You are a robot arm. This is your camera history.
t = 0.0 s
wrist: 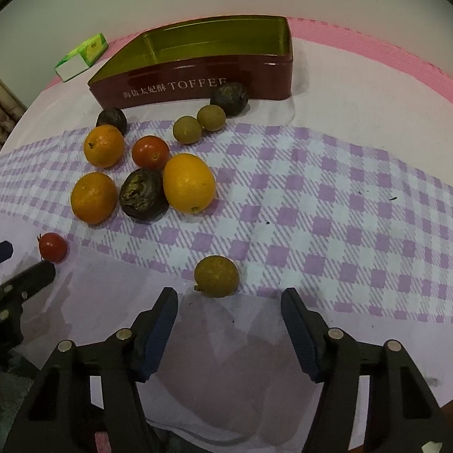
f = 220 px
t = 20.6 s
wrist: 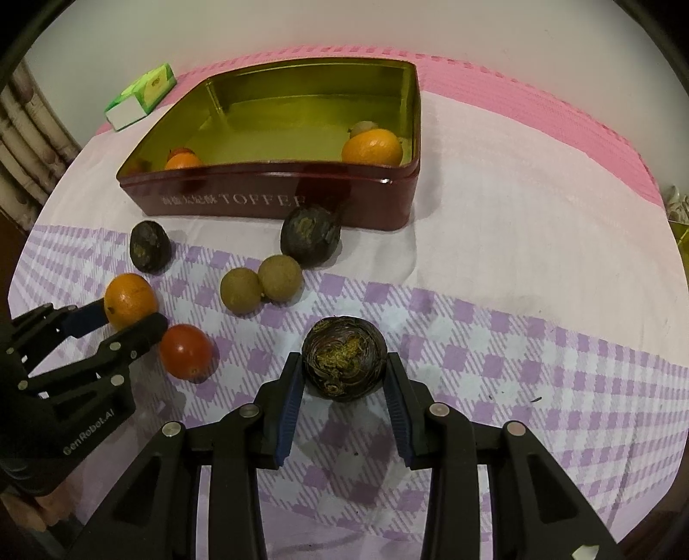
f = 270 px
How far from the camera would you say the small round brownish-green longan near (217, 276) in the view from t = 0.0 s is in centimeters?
Depth: 12 cm.
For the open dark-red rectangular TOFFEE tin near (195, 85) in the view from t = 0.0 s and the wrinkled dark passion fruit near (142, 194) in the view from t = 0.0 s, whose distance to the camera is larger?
I'd go with the open dark-red rectangular TOFFEE tin.
